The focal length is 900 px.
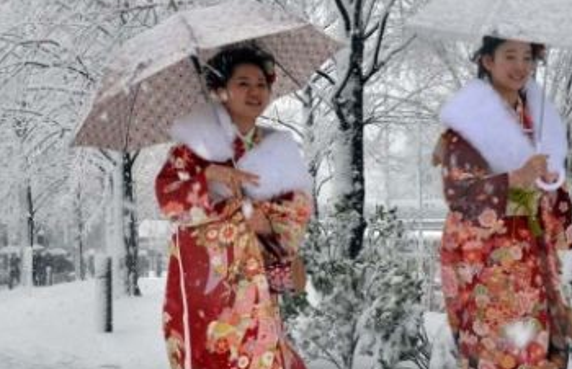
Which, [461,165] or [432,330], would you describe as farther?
[432,330]

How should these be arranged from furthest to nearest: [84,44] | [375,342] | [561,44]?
[84,44], [375,342], [561,44]

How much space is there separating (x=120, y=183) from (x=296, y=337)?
4.02 metres

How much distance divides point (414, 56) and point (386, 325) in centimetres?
442

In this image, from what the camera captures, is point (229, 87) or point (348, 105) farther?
point (348, 105)

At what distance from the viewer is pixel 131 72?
349 cm

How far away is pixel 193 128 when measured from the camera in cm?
360

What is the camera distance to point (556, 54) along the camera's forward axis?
933 centimetres

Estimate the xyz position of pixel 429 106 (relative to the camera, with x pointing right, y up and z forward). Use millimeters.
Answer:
(1961, 1064, 12331)

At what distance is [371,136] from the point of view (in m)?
16.7

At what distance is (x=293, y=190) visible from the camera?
362cm

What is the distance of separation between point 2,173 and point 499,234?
13.9 m

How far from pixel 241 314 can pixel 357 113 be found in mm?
4060

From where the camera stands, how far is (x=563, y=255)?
19.4 ft

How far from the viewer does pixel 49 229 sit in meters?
40.1

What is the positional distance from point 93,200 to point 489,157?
1827 centimetres

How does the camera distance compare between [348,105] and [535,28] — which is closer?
[535,28]

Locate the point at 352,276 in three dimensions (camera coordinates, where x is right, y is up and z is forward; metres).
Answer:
(0.52, -0.72, 7.03)

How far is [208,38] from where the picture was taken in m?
3.37

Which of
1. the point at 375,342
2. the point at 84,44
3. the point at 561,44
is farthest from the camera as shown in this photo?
the point at 84,44

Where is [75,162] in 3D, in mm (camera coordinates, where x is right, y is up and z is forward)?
(-3189, 335, 13595)

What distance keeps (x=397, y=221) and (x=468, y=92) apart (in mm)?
3502

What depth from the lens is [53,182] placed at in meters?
19.6
